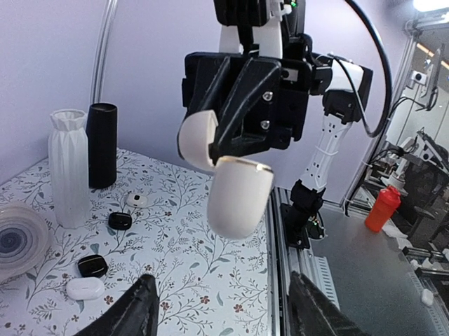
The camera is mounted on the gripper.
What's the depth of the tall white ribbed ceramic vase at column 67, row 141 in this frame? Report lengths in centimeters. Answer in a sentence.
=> The photo places the tall white ribbed ceramic vase at a depth of 35.5 cm.
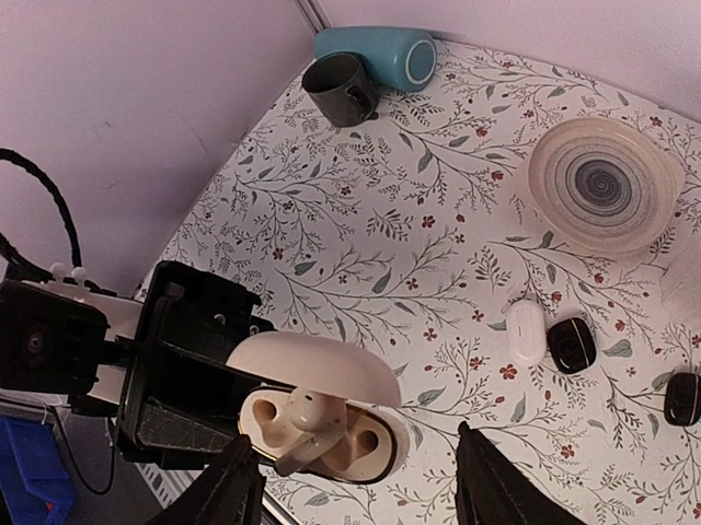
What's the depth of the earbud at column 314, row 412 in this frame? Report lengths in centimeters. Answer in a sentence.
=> The photo places the earbud at column 314, row 412 at a depth of 9.5 cm.
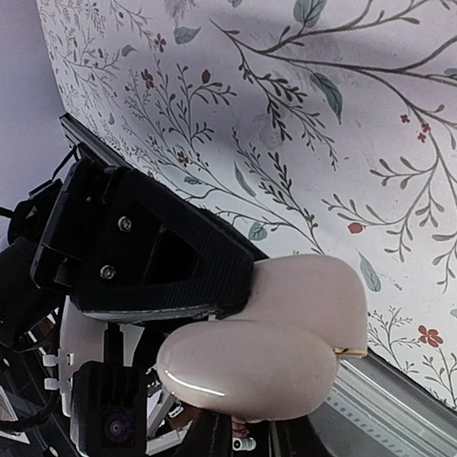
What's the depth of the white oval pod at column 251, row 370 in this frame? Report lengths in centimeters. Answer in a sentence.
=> The photo places the white oval pod at column 251, row 370 at a depth of 6.9 cm.
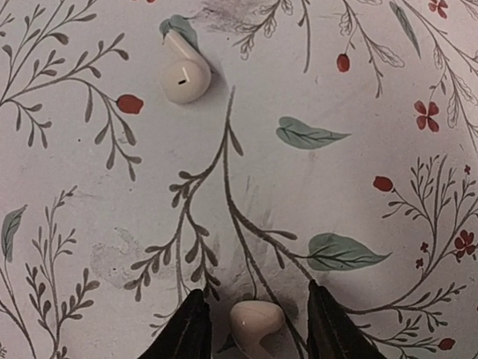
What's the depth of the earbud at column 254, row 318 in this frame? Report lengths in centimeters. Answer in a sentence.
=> The photo places the earbud at column 254, row 318 at a depth of 8.8 cm.
